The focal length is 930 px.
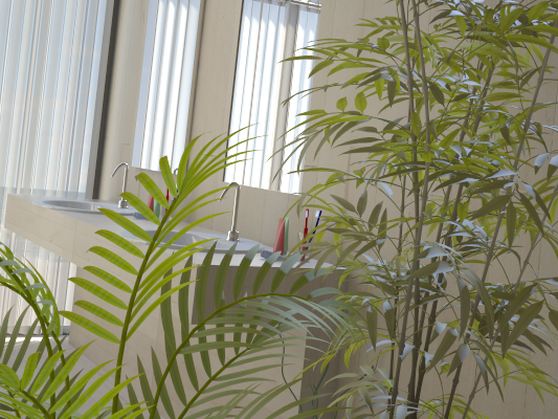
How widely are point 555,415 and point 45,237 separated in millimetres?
2621

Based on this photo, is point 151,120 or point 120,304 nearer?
point 120,304

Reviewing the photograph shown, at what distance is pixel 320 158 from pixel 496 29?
1.79m

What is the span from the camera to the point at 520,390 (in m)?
2.30

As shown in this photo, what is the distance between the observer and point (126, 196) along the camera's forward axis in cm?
123

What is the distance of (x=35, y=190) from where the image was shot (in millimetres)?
5019

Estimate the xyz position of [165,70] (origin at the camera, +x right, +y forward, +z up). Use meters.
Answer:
(-0.54, 4.45, 0.67)

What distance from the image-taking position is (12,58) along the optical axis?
4883mm

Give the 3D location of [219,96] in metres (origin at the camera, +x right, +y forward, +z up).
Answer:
(-0.25, 3.96, 0.48)

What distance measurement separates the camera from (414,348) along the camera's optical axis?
178 cm

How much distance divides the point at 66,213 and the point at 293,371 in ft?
4.87

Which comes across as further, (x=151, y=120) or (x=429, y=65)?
(x=151, y=120)

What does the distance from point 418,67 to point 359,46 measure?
32 cm

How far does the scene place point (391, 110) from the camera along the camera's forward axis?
9.35 feet

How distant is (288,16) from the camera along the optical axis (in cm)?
348

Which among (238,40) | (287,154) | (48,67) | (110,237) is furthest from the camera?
(48,67)

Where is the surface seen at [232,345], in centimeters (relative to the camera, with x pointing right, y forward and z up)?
(-7, 143, -20)

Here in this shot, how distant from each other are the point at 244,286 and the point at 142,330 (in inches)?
57.3

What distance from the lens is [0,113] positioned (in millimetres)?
4900

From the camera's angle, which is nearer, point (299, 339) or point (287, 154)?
point (299, 339)

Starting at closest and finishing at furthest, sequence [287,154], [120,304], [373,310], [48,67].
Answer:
[120,304] < [373,310] < [287,154] < [48,67]

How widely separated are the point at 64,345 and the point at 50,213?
1147 millimetres

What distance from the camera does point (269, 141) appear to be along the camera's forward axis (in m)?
3.54
